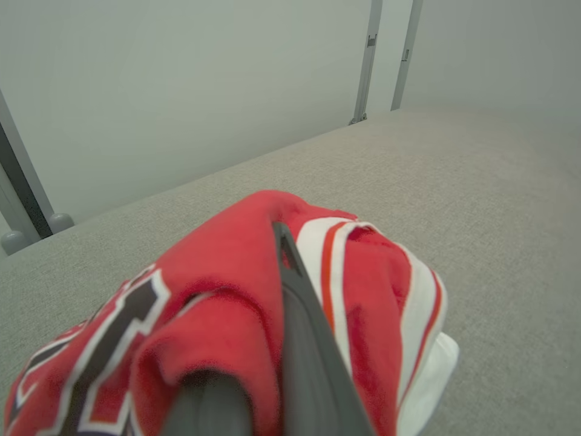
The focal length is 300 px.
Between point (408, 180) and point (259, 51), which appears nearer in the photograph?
point (408, 180)

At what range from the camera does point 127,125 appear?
568 mm

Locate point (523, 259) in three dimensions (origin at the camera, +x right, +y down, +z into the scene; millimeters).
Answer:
(227, 40, 295)

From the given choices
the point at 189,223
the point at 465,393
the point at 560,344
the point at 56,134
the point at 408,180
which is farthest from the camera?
the point at 56,134

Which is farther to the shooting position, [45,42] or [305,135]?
[305,135]

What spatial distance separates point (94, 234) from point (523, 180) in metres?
0.56

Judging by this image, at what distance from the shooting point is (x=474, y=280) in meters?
0.27

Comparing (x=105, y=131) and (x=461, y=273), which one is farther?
(x=105, y=131)

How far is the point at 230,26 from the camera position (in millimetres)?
641

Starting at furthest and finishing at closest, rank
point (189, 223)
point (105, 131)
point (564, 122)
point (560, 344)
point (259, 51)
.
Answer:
point (564, 122), point (259, 51), point (105, 131), point (189, 223), point (560, 344)

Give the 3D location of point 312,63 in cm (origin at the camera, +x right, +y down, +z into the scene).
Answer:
(6.4, -46.4, 88.6)

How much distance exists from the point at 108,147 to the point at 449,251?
605 mm

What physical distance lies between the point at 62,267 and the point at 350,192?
1.068ft

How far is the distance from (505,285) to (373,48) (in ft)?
3.45

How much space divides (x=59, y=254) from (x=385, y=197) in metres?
0.37

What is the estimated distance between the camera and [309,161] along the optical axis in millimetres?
459

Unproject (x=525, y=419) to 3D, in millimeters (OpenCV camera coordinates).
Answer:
(144, 124, 182)

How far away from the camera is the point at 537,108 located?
83.2cm

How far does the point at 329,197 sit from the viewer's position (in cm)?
36.4

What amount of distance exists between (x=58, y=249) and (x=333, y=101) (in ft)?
3.16

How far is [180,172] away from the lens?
709mm

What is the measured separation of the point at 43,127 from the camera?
46.3 centimetres

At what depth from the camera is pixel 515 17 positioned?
78.1 centimetres
